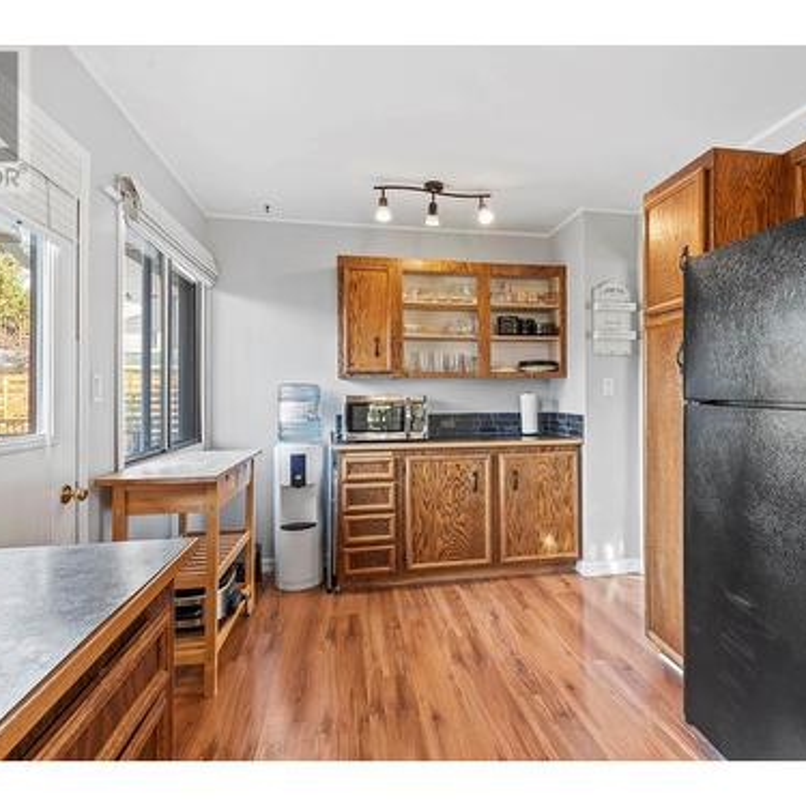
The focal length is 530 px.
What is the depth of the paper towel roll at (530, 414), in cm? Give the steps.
Opposite edges: (529, 392), (529, 436)
True span ≈ 32.7 cm
Apparent span = 436 - 392 = 44 px
Depth = focal length × true span / apparent span = 530 × 32.7 / 44 = 393.9 cm
